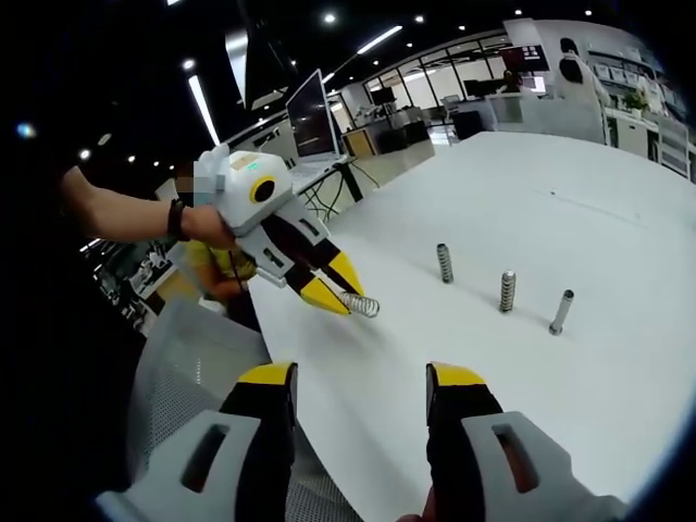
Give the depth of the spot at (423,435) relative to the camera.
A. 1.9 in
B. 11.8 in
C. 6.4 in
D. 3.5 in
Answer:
C.
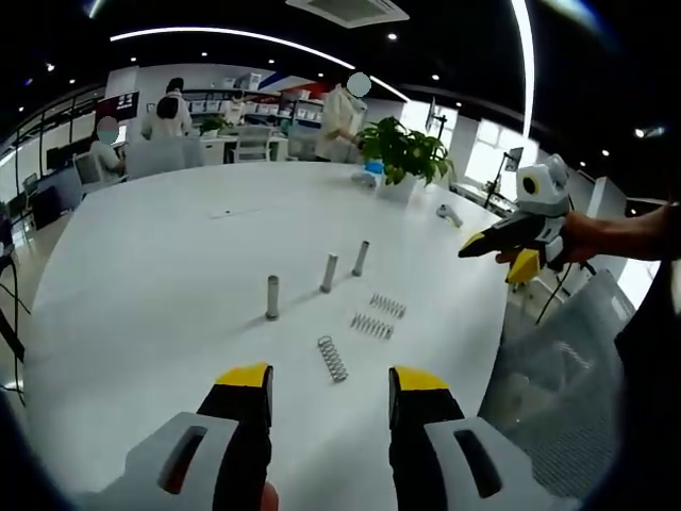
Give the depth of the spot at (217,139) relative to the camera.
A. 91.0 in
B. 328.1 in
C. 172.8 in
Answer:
A.
